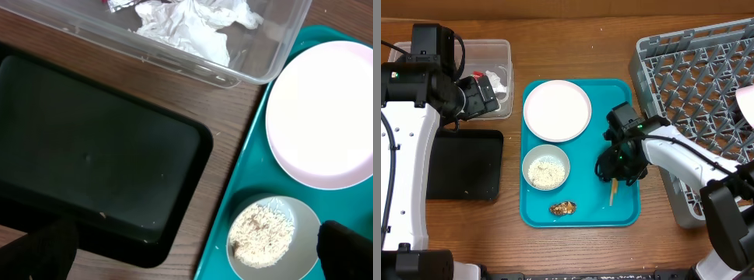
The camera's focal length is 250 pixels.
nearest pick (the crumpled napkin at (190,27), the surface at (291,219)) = crumpled napkin at (190,27)
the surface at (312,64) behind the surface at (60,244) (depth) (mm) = 221
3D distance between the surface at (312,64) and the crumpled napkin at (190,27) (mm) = 159
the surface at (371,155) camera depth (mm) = 327
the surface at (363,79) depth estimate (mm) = 314
